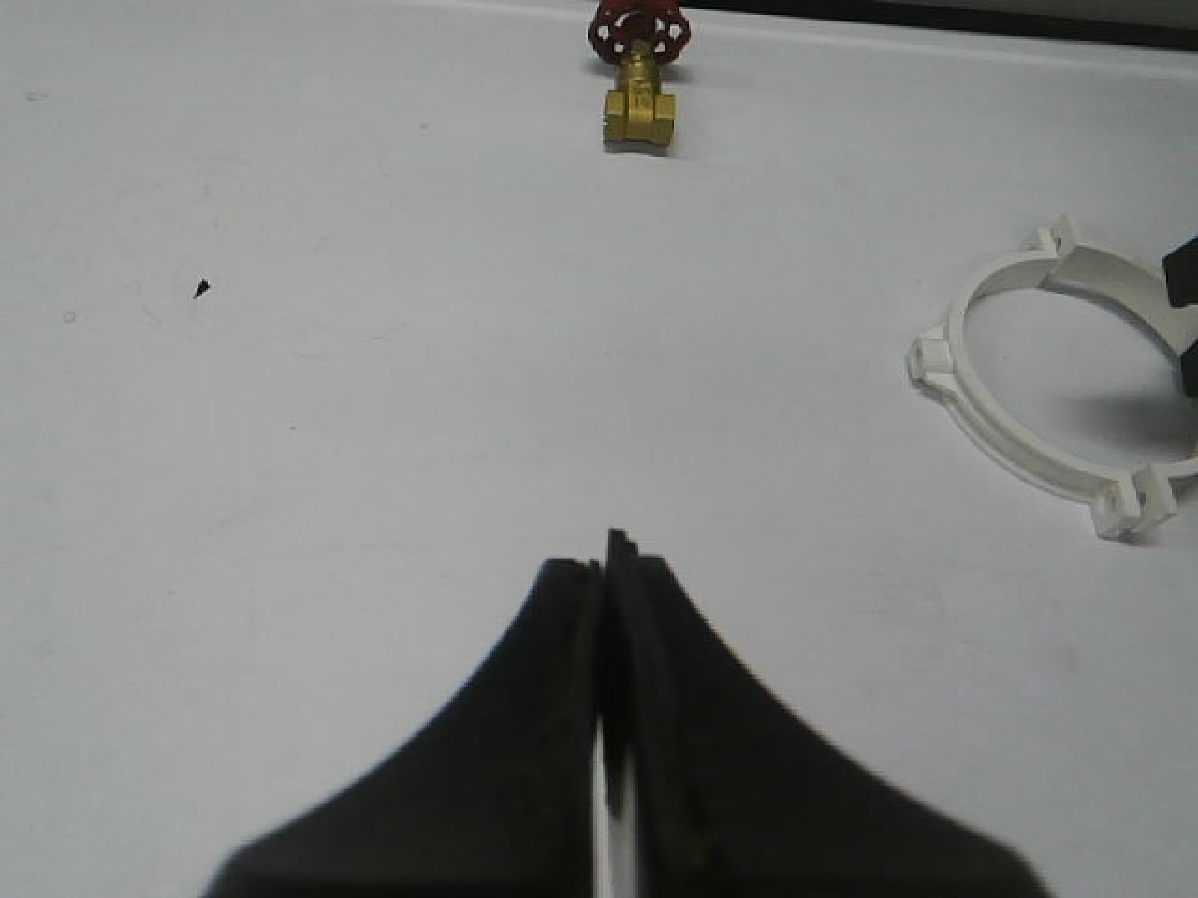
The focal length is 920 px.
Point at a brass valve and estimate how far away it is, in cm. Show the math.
Location: (639, 113)
Opposite edges: (610, 89), (671, 94)
Size in pixels = √((671 − 610)² + (94 − 89)²) = 61 px
True size ≈ 3.0 cm
Distance = focal length × true size / size in pixels = 920 × 3.0 / 61 = 45.2 cm
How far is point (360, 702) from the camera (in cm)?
30.3
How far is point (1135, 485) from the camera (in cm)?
36.0
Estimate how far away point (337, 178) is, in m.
0.432
